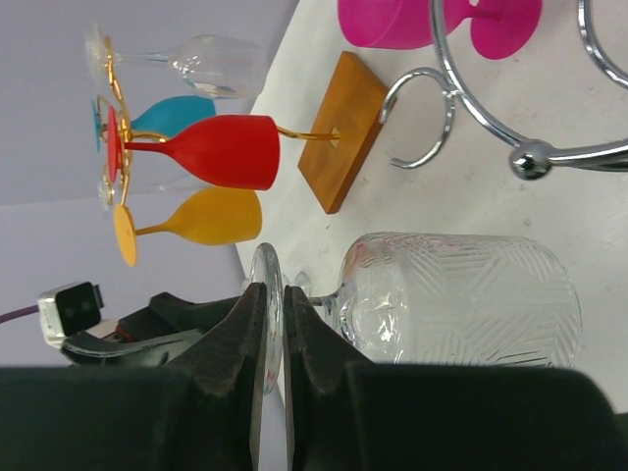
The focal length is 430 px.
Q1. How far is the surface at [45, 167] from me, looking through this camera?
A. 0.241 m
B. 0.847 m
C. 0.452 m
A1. B.

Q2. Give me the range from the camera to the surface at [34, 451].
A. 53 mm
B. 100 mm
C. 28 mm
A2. C.

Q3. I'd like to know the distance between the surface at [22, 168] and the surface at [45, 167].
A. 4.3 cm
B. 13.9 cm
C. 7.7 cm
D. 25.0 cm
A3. A.

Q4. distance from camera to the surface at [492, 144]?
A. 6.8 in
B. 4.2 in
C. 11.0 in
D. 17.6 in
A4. D.

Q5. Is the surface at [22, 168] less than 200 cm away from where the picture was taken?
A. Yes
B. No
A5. A.

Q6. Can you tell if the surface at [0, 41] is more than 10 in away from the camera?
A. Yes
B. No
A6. A.

